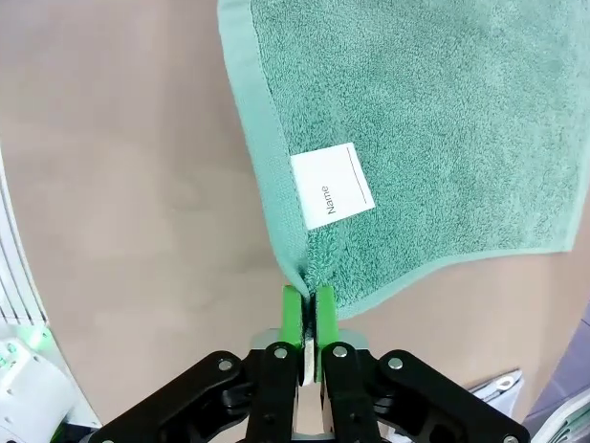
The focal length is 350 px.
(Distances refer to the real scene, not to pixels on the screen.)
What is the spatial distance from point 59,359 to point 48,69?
0.433 meters

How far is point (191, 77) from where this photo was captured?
0.623ft

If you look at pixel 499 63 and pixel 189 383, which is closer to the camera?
pixel 189 383

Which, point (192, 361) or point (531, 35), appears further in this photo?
point (192, 361)

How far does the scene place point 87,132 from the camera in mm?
192

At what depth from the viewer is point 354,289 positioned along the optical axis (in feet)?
0.802

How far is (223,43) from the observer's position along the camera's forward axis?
6.88 inches

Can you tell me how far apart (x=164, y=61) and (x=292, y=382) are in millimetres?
186

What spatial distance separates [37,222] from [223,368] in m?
0.210

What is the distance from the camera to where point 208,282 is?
9.54 inches

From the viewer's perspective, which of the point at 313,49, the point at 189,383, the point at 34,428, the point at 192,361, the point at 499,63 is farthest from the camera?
the point at 34,428

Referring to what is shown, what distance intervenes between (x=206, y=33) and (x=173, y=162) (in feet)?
0.269

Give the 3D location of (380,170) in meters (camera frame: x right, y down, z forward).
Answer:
(0.055, -0.033, 0.218)

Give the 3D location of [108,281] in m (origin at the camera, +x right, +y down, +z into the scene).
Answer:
(-0.141, 0.045, 0.234)

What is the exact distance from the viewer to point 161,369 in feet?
0.889

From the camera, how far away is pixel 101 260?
8.93 inches

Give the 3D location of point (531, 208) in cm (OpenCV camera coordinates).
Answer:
(20.2, -1.2, 24.9)

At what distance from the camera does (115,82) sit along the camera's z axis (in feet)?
0.602

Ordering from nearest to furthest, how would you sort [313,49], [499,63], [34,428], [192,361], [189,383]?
[189,383] → [313,49] → [499,63] → [192,361] → [34,428]

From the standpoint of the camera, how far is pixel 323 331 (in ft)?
0.386

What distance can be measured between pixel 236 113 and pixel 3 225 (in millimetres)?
379

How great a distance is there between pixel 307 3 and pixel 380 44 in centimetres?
5.1
